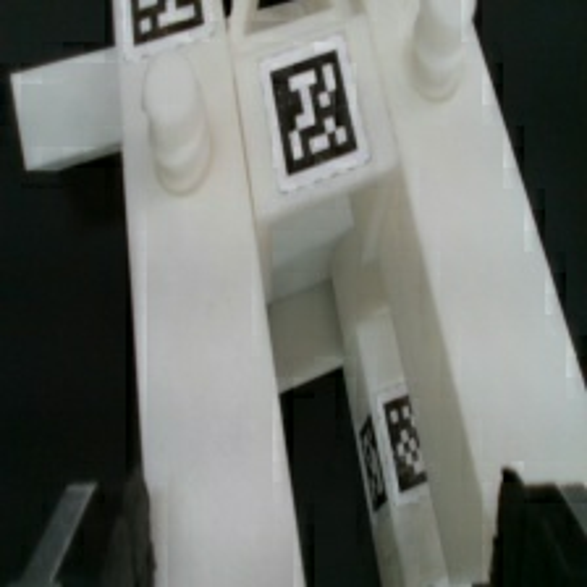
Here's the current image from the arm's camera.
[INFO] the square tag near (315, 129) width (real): 29 millimetres
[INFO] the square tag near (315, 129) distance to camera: 133 millimetres
